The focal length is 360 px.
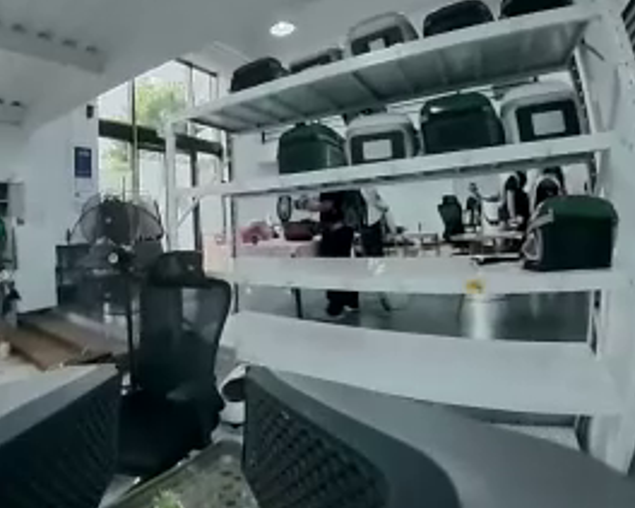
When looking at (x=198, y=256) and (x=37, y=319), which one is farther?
(x=37, y=319)

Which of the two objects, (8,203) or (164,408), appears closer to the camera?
(164,408)

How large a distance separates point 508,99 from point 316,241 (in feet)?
7.54

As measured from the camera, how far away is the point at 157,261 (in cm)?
163.1

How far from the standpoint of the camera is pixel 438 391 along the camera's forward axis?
1399 mm

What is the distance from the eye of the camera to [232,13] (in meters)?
2.13

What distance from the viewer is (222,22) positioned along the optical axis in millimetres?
2187

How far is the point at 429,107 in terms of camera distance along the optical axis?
1438 millimetres

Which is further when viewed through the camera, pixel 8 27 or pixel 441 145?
pixel 8 27

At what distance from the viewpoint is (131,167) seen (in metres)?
5.23

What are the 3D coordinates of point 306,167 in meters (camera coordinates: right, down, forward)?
(-0.039, -0.385, 1.621)

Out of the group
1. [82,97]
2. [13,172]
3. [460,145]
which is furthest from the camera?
[13,172]

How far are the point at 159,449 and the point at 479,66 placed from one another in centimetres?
197.4

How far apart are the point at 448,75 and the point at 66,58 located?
2.89 metres

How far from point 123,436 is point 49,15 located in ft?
9.27

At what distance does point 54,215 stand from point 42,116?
4.512 feet

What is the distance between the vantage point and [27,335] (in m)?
2.96

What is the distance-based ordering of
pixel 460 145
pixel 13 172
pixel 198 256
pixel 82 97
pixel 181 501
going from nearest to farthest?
pixel 181 501
pixel 460 145
pixel 198 256
pixel 82 97
pixel 13 172

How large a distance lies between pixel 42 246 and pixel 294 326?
356.1 centimetres

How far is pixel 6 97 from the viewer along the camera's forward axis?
116.20 inches

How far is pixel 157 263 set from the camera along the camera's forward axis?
162.8 centimetres

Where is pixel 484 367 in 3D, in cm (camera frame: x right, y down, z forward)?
(71.1, 47.3, 156.9)

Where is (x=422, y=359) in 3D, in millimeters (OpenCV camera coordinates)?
(469, 464, 1674)
